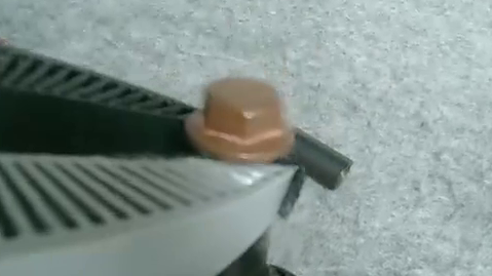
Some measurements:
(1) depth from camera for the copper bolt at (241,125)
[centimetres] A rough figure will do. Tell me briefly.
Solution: 8 centimeters, roughly.
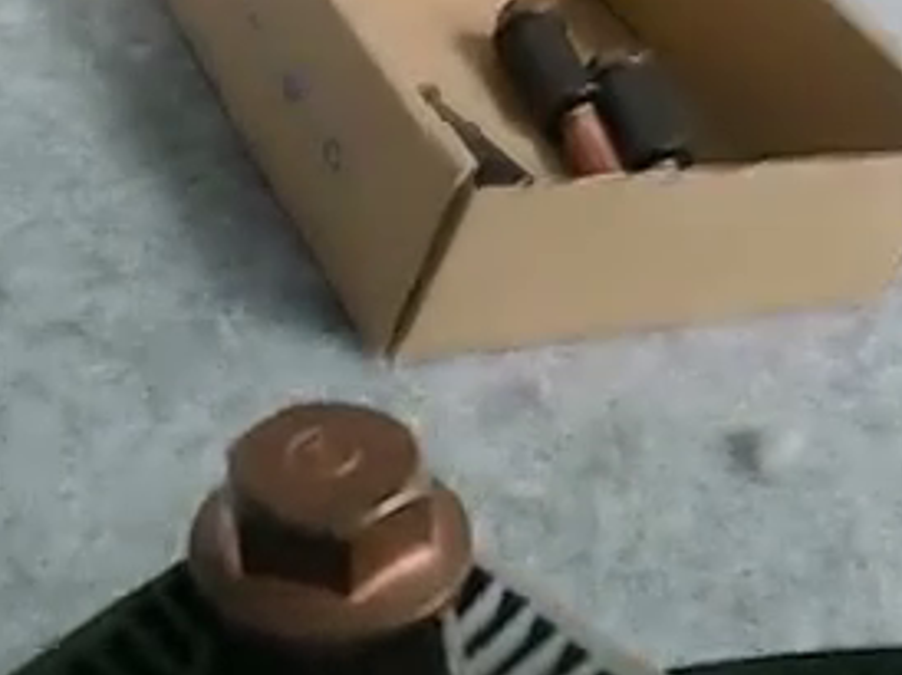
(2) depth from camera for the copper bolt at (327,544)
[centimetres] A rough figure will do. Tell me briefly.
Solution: 11 centimeters, roughly.
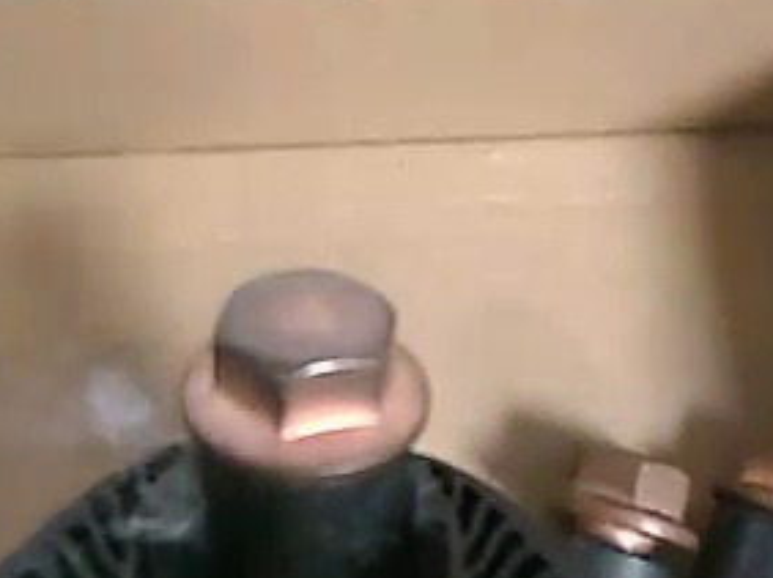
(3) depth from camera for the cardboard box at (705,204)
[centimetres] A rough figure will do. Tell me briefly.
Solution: 19 centimeters, roughly.
